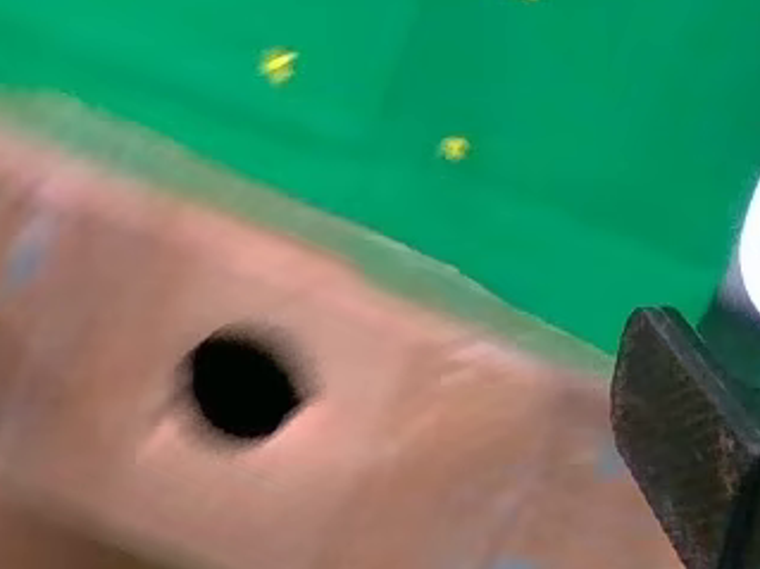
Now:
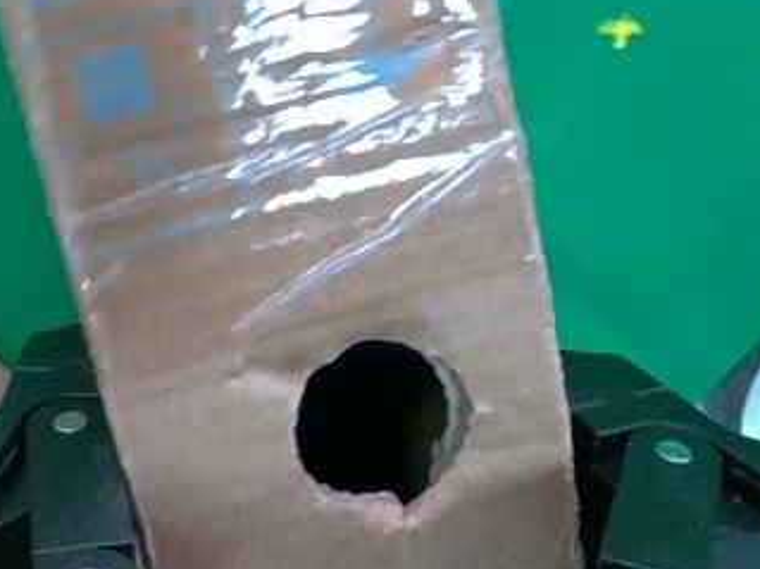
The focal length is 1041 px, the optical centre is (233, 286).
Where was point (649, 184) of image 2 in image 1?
[601, 99]
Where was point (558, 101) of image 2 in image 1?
[494, 59]
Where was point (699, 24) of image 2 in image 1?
out of view
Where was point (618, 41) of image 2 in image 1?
out of view
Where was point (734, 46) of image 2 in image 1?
out of view
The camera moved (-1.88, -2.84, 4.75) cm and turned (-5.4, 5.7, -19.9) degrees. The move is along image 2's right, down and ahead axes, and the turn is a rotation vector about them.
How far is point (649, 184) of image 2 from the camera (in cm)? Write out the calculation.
In image 1: (601, 99)
Lens distortion: small
With the camera's turn undone = (601, 99) rotated by (5.4, -5.7, 19.9) degrees = (552, 123)
Disparity in x = 552 - 649 = -97 px
Pixels from centre = 552 - 233 = 319 px
Depth = (focal length × move right - pixels from centre × move ahead) / disparity = (1041 × (-1.88) - 319 × 4.75) / (-97) = (-1957.08 - 1515.25) / (-97) = -3472.33 / (-97) = 35.8 cm
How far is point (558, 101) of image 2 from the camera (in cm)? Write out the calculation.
In image 1: (494, 59)
Lens distortion: small
With the camera's turn undone = (494, 59) rotated by (5.4, -5.7, 19.9) degrees = (470, 48)
Disparity in x = 470 - 558 = -88 px
Pixels from centre = 470 - 233 = 237 px
Depth = (focal length × move right - pixels from centre × move ahead) / disparity = (1041 × (-1.88) - 237 × 4.75) / (-88) = (-1957.08 - 1125.75) / (-88) = -3082.83 / (-88) = 35.0 cm
